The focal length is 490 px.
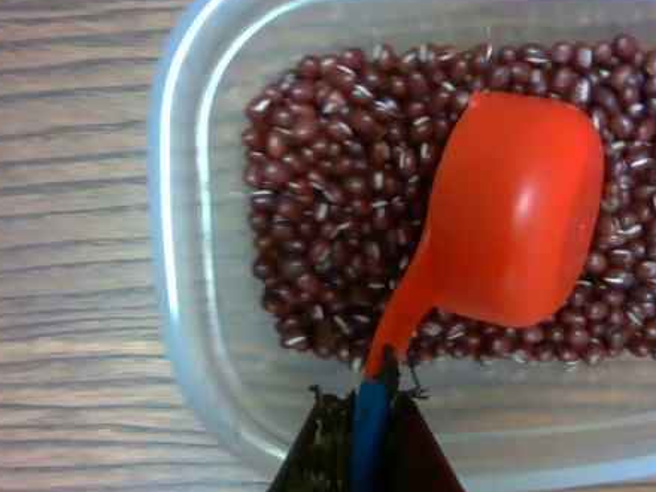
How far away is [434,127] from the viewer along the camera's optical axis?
13.2cm

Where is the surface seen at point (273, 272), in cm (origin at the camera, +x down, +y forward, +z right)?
(0.8, 14.5, -1.5)

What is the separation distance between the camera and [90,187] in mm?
170

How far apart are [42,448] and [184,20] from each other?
0.153 metres

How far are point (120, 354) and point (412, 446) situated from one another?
5.24 inches

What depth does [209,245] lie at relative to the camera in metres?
0.169

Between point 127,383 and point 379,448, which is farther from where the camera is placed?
point 127,383

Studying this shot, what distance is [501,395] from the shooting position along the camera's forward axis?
0.174 metres

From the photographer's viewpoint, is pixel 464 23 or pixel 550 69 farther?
pixel 464 23

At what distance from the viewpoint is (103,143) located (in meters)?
0.168

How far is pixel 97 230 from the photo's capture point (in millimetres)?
171

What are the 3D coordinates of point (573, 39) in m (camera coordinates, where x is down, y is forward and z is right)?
(-0.073, 0.162, 0.087)

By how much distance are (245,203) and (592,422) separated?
0.152 meters

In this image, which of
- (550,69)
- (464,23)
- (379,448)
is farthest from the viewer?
(464,23)

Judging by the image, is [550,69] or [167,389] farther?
[167,389]

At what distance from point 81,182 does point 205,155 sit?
0.137 feet

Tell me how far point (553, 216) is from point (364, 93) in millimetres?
65

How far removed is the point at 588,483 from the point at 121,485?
17.2 cm

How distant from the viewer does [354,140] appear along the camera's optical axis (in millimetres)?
140

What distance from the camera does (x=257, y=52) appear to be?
0.164 metres

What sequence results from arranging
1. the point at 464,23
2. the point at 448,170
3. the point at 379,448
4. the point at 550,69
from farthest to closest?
the point at 464,23 > the point at 550,69 > the point at 448,170 > the point at 379,448

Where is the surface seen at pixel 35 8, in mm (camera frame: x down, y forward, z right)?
(-77, 166, -94)

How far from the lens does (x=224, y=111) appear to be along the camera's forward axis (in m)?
0.166
